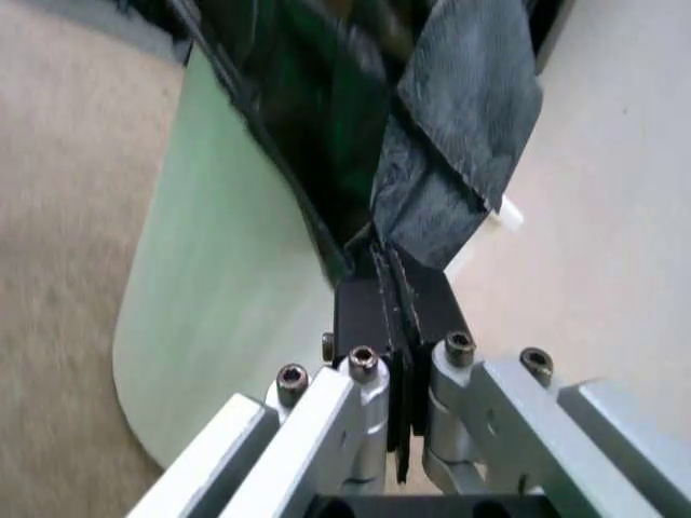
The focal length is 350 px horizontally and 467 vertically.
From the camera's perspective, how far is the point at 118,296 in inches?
13.89

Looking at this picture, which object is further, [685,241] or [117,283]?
[685,241]

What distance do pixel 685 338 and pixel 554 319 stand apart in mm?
159

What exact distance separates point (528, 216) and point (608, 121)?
145 mm

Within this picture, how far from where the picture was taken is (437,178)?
133 mm

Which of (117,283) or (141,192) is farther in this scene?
(141,192)

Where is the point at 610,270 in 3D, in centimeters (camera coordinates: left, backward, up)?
(-40.3, -52.1, -0.9)

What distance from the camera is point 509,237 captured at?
57.9 centimetres

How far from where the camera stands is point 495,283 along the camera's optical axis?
593mm

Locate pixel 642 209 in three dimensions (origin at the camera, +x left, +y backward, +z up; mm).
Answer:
(-433, -498, 57)

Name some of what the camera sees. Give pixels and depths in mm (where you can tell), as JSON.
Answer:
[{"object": "garbage bag", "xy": [455, 139], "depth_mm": 128}, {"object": "trash bin", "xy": [227, 313]}]

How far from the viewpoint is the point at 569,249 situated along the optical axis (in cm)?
54.2

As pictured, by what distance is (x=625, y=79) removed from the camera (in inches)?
19.55

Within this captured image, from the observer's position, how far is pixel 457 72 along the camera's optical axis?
0.124 meters

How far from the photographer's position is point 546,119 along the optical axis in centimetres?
54.3

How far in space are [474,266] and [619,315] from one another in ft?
0.698

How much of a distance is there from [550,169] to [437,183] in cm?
51.2
